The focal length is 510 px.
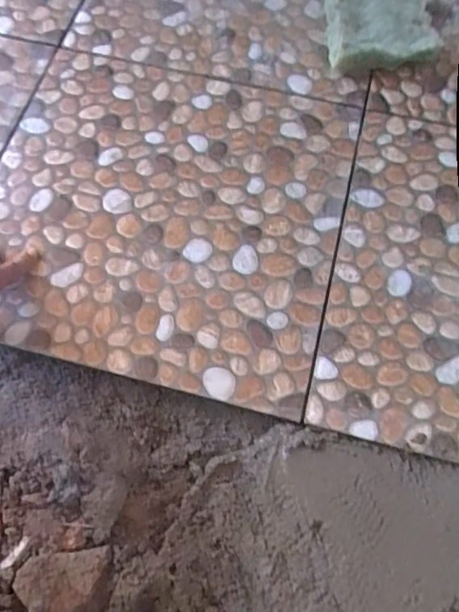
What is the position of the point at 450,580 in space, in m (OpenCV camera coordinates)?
(0.190, 0.237, 0.445)

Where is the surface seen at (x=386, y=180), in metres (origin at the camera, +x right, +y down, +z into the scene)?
(0.181, -0.145, 0.609)

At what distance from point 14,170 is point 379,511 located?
52.5 centimetres

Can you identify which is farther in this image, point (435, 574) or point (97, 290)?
point (97, 290)

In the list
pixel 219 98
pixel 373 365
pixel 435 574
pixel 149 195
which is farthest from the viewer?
pixel 219 98

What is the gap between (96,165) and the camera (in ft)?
1.944

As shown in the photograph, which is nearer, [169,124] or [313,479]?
[313,479]

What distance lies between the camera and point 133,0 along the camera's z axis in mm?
714

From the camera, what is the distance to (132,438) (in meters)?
0.498

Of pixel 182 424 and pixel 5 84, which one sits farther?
pixel 5 84

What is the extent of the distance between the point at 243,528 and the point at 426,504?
0.549ft

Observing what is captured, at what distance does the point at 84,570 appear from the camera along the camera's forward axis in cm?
45.9

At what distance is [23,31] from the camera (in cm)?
67.4

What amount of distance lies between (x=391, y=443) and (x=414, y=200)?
0.918ft

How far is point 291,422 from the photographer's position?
492mm

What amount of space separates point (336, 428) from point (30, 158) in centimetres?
44.7

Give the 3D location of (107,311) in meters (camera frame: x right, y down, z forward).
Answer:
(-0.126, 0.006, 0.523)

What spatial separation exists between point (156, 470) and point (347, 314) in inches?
9.74

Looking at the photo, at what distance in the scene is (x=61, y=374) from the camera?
0.522 m

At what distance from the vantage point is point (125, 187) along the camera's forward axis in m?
0.579

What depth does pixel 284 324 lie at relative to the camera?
1.736 feet

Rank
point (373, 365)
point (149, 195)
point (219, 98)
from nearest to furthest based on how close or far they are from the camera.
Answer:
point (373, 365) → point (149, 195) → point (219, 98)

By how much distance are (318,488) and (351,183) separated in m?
0.341
